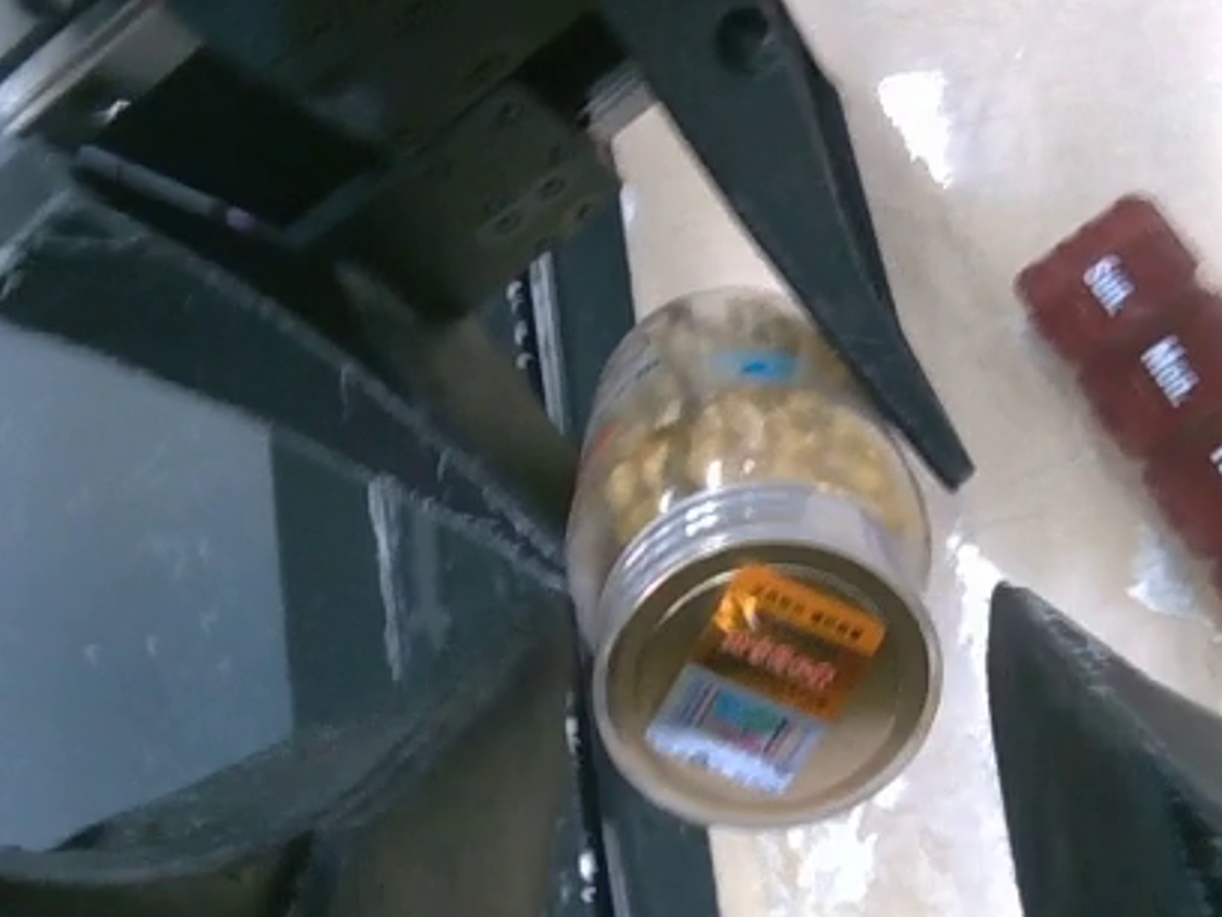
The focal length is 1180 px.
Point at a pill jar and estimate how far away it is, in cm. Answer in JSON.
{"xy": [747, 549], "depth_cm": 12.6}
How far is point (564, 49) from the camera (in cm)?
17.7
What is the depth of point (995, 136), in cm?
32.5
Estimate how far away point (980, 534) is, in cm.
32.0
